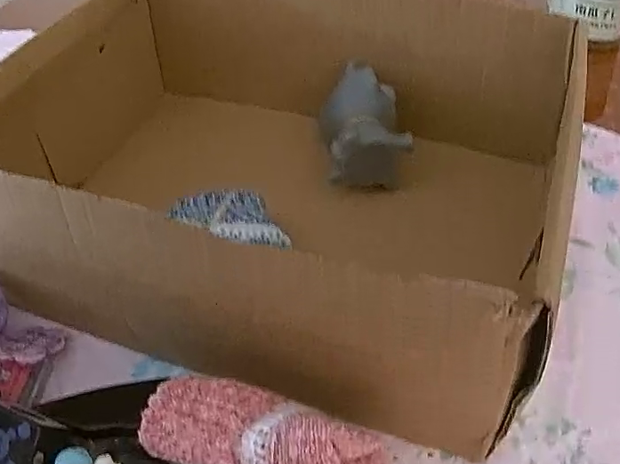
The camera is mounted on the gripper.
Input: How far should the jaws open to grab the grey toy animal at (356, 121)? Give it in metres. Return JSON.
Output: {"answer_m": 0.046}
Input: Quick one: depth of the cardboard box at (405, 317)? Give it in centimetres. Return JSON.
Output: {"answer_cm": 20.9}
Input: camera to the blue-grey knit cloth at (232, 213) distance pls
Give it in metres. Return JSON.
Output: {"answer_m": 0.312}
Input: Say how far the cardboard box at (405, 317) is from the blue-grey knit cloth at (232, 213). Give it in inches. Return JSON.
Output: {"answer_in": 5.4}
